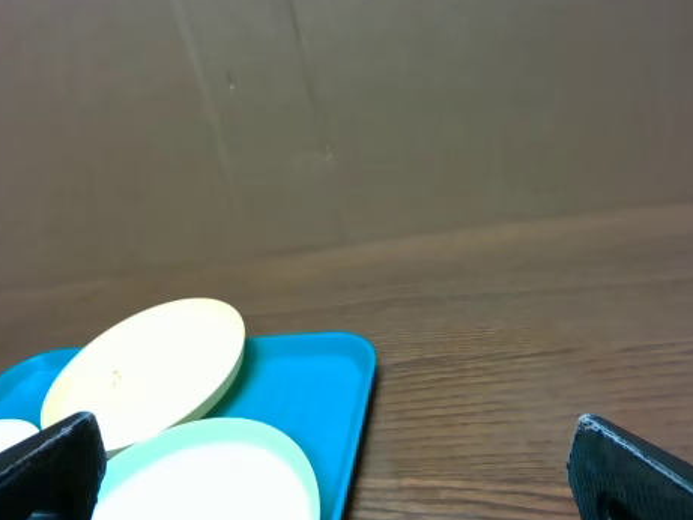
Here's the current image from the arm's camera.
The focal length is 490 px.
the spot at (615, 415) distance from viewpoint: 30.9 cm
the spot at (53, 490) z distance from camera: 7.8 cm
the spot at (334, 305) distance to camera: 51.3 cm
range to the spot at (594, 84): 51.7 cm
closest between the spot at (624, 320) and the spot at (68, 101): the spot at (624, 320)
